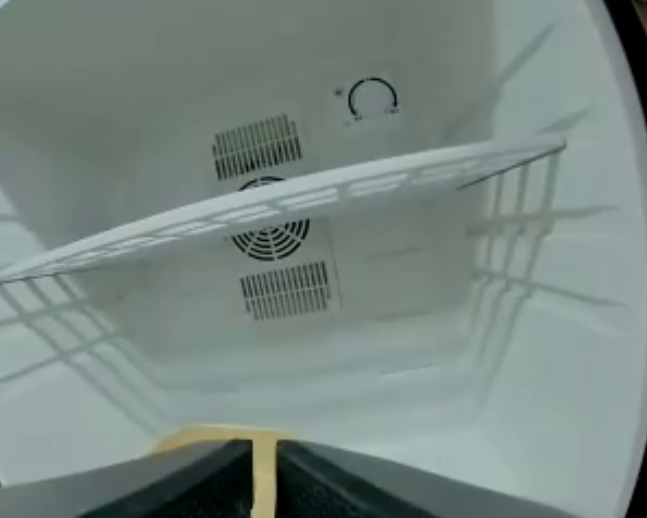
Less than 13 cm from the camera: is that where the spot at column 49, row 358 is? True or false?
false
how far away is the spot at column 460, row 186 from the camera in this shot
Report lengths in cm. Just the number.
28.4
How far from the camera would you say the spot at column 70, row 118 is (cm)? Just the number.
25.3
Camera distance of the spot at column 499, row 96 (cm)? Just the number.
19.1
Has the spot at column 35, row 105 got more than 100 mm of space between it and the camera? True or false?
true
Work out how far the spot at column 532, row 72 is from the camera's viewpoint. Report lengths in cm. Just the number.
15.3
